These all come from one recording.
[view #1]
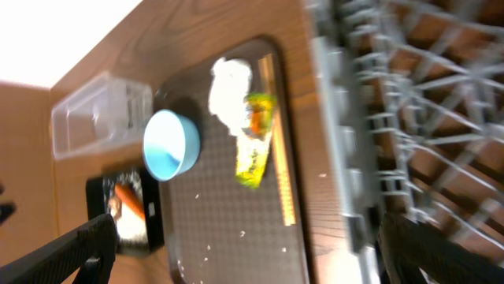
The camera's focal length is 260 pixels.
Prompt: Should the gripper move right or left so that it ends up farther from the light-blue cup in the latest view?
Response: Right

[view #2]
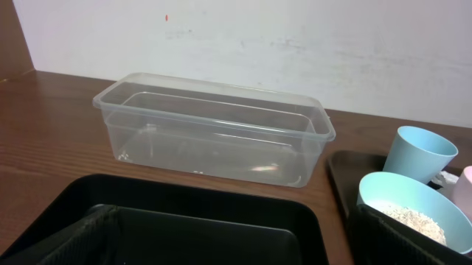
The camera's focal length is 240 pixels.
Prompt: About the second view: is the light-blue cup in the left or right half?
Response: Right

